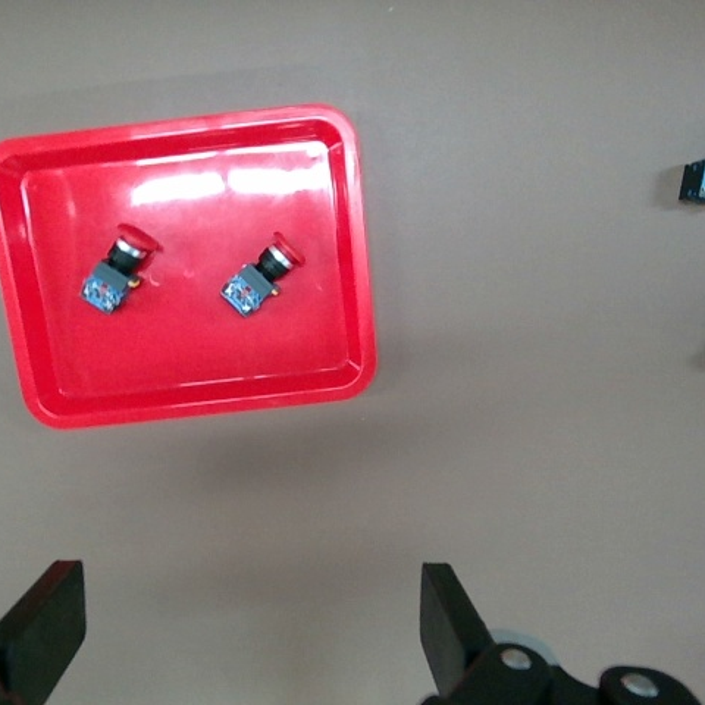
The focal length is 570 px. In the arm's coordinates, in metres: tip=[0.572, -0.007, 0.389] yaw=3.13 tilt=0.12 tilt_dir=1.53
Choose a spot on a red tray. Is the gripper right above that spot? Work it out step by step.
Red tray: pixel (209, 184)
Spot straight below the gripper: (281, 337)
Gap right in the picture ≈ -0.062 m
Gap up in the picture ≈ 0.143 m
Picture right, in the arm's axes = (cos(yaw), sin(yaw)) = (cos(3.13), sin(3.13)) = (-1.000, 0.012)
Picture up, in the arm's axes = (-sin(yaw), cos(yaw)) = (-0.012, -1.000)
Move = gap right * picture right + gap up * picture up = -0.062 * (-1.000, 0.012) + 0.143 * (-0.012, -1.000) = (0.060, -0.144) m
Goal = tip + move = (0.572, -0.007) + (0.060, -0.144) = (0.632, -0.151) m
Length of the move = sqrt(0.060^2 + (-0.144)^2) = 0.156 m
Lined up (within 0.02 m)? 0.156 >= 0.02, so no
